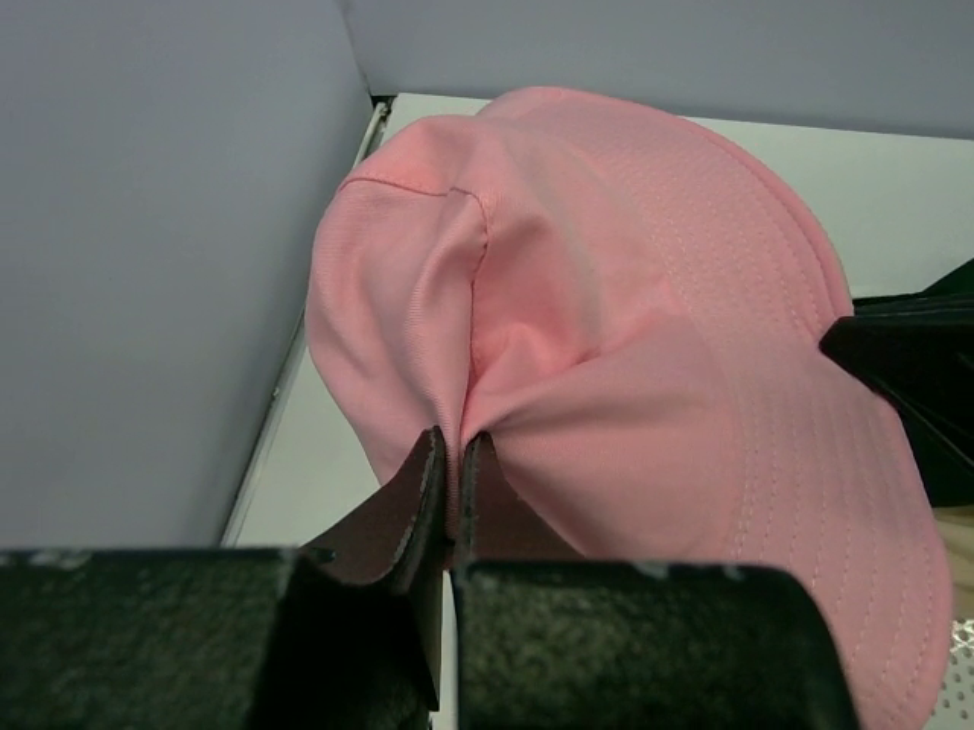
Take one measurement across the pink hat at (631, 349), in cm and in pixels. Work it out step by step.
Actual span ≈ 18.5 cm
Opposite edges: (335, 199), (924, 498)
Span in the image = √((924 − 335)² + (498 − 199)²) = 661 px
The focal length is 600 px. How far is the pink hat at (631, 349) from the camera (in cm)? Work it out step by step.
Distance = focal length × actual span ÷ span in the image = 600 × 18.5 ÷ 661 = 16.8 cm
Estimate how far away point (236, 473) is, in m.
0.59
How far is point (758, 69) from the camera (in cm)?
62.4
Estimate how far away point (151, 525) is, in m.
0.50
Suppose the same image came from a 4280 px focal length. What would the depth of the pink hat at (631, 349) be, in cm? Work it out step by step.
Distance = focal length × actual span ÷ span in the image = 4280 × 18.5 ÷ 661 = 119.8 cm
